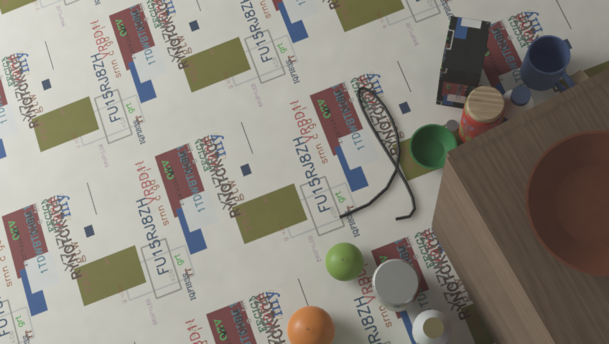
**camera to the point at 385,297 distance pls
(A) 242 cm (B) 116 cm (C) 26 cm (D) 55 cm**
B

**Where along the depth axis is the box at pixel 462,60, counting from the camera?
(A) 118 cm (B) 84 cm**
A

**is the mug at pixel 546,60 further away than 200 cm from cam
(A) Yes (B) No**
B

**Need depth of the jar at pixel 481,112 from the camera.
(A) 205 cm (B) 118 cm (C) 625 cm (D) 358 cm**
B

**What is the distance between the camera and the point at 367,179?
(A) 219 cm (B) 133 cm**
B

**So how far away from us is the point at 406,49 in this picture?
(A) 74 cm (B) 138 cm**
B

